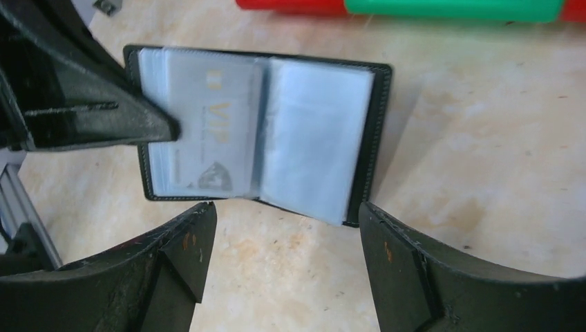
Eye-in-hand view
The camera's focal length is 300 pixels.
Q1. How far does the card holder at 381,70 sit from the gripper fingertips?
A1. 0.094 m

